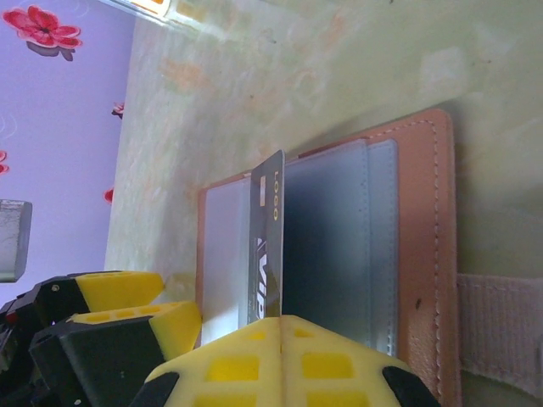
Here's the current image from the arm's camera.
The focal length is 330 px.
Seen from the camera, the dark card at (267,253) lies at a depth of eleven centimetres.
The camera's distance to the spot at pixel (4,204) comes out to sixteen centimetres.
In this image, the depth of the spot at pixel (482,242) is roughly eight centimetres.
